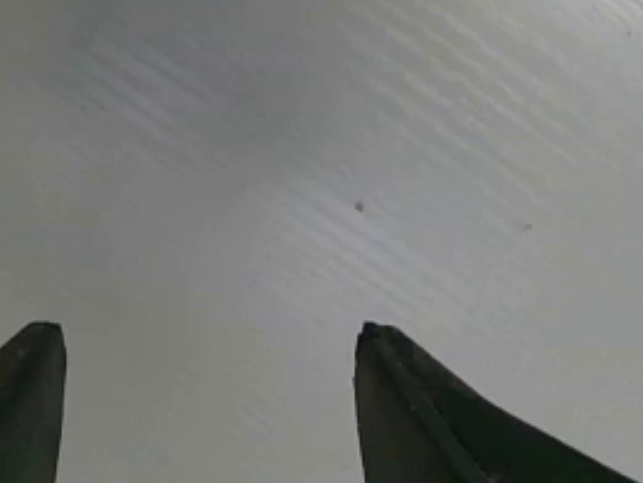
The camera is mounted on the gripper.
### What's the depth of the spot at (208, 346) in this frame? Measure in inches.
10.5 inches.

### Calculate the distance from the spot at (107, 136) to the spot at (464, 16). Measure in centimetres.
8.9 centimetres.

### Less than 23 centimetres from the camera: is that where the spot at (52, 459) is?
Yes.

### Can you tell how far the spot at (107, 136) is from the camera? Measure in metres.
0.234 metres.

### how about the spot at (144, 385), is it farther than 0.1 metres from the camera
Yes.

